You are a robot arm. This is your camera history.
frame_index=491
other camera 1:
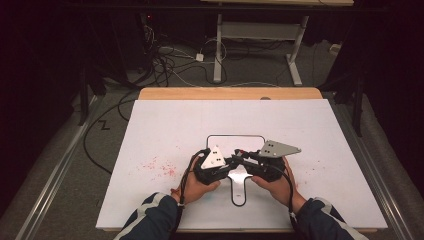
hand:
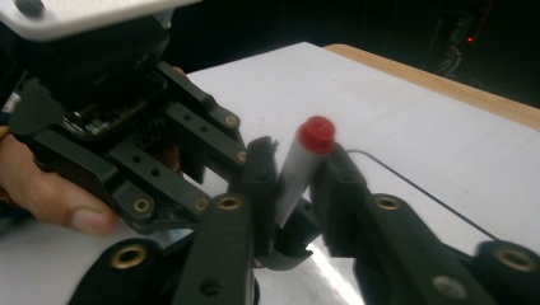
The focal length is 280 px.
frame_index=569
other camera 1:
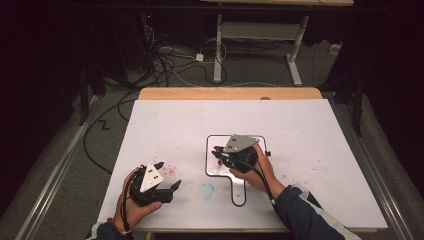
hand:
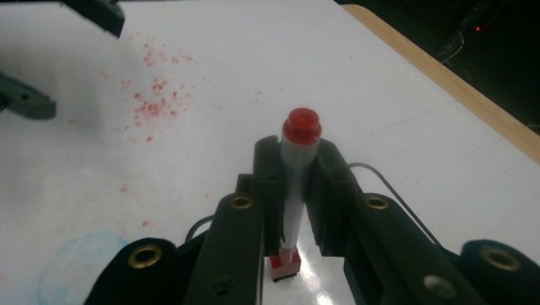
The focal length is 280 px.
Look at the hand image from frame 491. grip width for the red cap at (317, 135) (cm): 1.1
